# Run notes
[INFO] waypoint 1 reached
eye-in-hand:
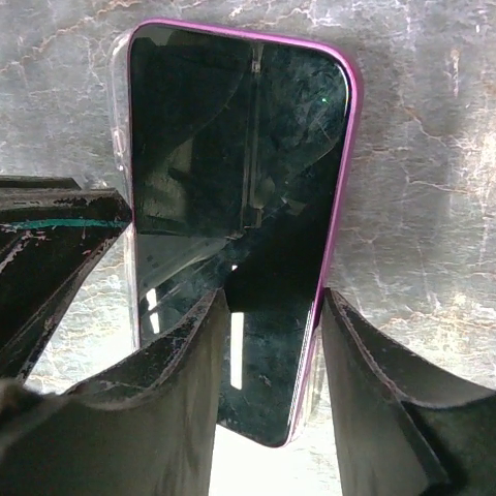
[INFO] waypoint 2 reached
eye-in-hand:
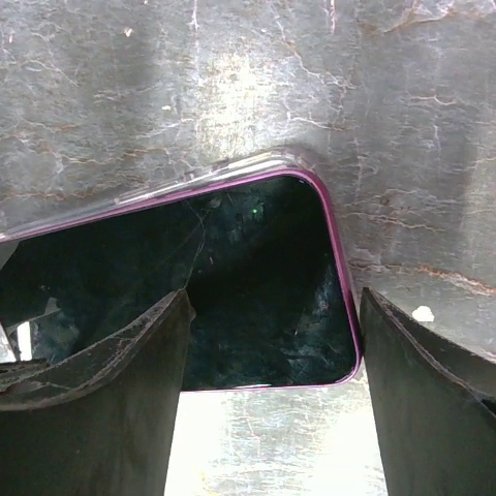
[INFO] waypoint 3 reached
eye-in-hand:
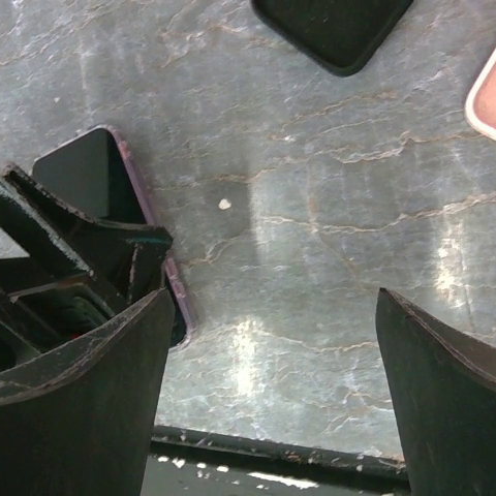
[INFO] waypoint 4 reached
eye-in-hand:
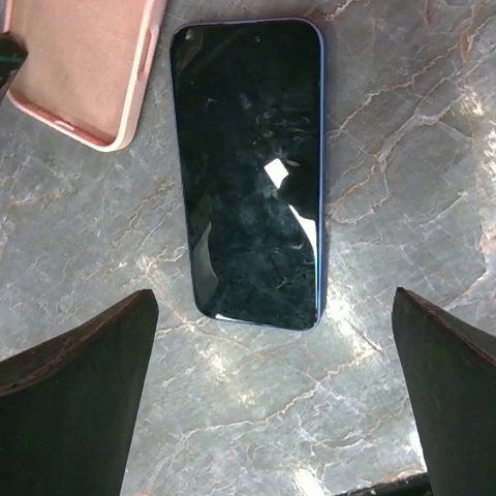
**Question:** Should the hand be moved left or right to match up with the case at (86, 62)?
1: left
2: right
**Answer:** 1

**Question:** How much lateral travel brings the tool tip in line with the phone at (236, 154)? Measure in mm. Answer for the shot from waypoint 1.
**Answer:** left by 11 mm

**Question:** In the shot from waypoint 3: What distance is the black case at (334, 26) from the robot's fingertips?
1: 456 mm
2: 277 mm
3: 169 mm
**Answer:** 3

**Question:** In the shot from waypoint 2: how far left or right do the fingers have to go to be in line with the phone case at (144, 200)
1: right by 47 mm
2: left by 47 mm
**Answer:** 2

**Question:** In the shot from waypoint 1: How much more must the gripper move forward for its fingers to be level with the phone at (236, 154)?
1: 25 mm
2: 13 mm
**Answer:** 1

